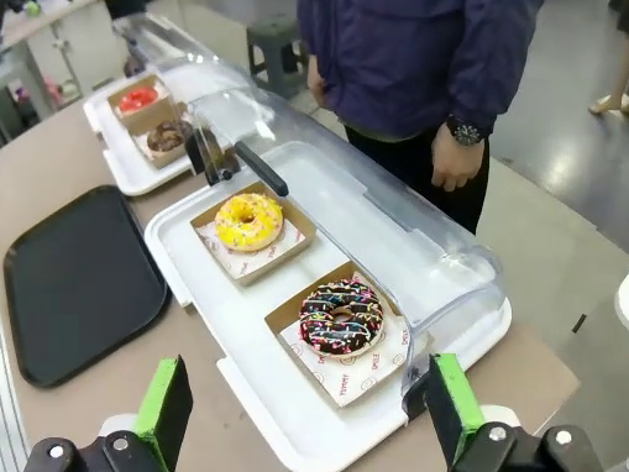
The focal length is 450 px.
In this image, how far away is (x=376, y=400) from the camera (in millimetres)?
453

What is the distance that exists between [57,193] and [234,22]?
2.912 metres

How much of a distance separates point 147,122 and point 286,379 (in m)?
0.633

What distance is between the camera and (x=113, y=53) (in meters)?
3.073

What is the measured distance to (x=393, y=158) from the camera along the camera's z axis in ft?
2.849

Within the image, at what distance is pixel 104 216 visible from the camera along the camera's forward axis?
0.719 metres

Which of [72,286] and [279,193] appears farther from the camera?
[72,286]

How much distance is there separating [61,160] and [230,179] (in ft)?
1.532

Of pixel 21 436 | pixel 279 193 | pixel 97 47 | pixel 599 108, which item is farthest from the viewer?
pixel 97 47

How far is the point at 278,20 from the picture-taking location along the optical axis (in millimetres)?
2393

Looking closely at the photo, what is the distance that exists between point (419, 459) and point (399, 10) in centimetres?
58.9

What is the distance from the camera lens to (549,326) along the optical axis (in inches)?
52.38

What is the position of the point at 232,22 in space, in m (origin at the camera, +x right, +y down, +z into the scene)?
(-0.659, -1.673, 3.224)

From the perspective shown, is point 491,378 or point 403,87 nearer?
point 491,378

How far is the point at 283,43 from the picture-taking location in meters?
2.348

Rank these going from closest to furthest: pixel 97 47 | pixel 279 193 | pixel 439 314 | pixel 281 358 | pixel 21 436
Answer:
pixel 439 314
pixel 279 193
pixel 281 358
pixel 21 436
pixel 97 47

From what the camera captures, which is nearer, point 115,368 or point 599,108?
point 115,368

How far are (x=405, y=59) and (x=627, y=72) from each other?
190.6 cm

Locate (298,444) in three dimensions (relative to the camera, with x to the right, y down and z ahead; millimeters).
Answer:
(-18, 216, 432)

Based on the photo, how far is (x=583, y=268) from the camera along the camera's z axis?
4.736 feet

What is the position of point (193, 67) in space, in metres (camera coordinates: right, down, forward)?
(-0.194, -0.265, 0.658)

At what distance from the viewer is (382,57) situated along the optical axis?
0.663m

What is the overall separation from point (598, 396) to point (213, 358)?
1.227 metres
